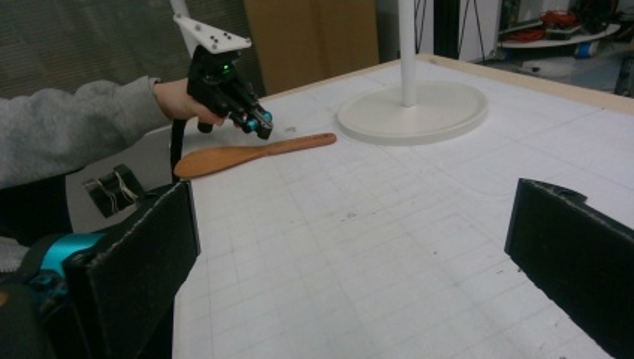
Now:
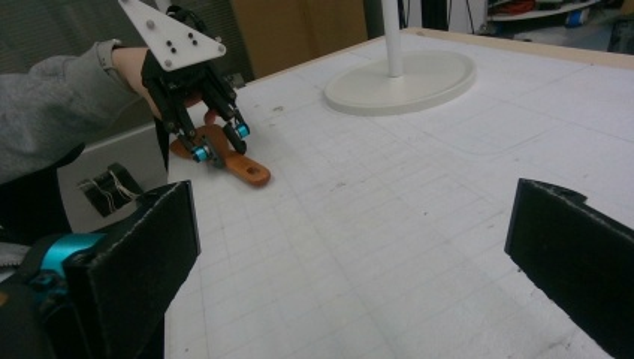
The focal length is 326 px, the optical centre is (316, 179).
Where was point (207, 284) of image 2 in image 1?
[216, 310]
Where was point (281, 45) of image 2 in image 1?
[294, 59]
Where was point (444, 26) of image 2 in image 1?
[456, 52]
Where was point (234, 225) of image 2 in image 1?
[244, 249]
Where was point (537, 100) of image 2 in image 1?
[548, 142]
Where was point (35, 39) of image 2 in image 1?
[54, 39]
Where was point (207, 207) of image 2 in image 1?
[217, 227]
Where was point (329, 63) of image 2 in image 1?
[342, 86]
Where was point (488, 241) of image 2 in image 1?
[497, 287]
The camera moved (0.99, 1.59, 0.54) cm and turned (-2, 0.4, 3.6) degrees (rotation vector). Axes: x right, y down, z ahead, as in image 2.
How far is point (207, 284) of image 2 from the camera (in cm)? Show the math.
In image 1: (216, 310)
Lens distortion: small
Corrected for the turn = (216, 310) rotated by (2, -0.4, -3.6) degrees = (223, 303)
Shift in y = 303 - 284 = 19 px
Pixels from centre = 303 - 179 = 124 px
Depth = (focal length * move down - pixels from centre * move ahead) / shift = (326 * 1.59 - 124 * 0.54) / 19 = (518.34 - 66.96) / 19 = 451.38 / 19 = 23.8 cm
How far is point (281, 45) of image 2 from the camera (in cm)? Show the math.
In image 1: (294, 59)
Lens distortion: small
Corrected for the turn = (294, 59) rotated by (2, -0.4, -3.6) degrees = (283, 48)
Shift in y = 48 - 45 = 3 px, too small to triangulate
Depth by eye: about 184.3 cm
